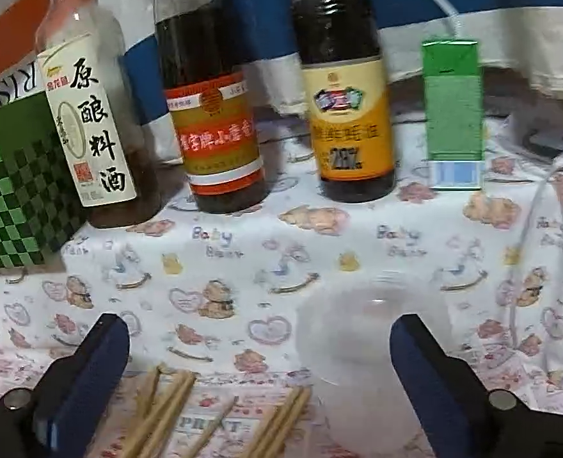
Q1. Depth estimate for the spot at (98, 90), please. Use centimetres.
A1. Depth: 27 cm.

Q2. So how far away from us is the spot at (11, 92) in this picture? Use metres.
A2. 0.36 m.

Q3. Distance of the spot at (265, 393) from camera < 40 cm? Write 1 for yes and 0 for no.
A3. 1

